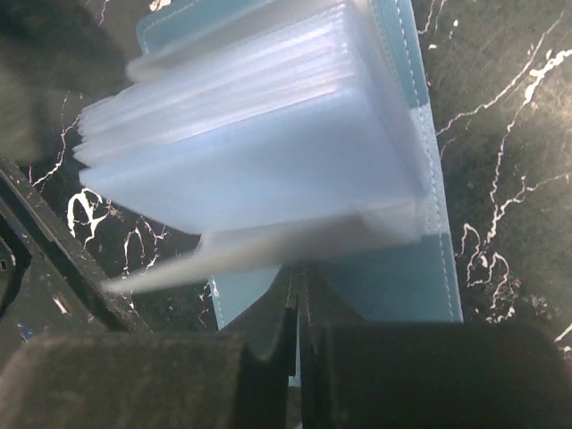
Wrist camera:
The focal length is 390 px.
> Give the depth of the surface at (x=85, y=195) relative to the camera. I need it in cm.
Close to 22.0 cm.
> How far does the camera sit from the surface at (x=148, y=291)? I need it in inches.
The camera is 8.2 in from the surface at (x=148, y=291).
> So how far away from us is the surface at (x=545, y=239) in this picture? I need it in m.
Depth: 0.116 m.
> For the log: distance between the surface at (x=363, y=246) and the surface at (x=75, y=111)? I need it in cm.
approx 17.3 cm
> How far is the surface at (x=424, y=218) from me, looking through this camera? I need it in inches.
Somewhere near 5.1 in.
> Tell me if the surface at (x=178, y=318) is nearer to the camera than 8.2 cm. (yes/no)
No
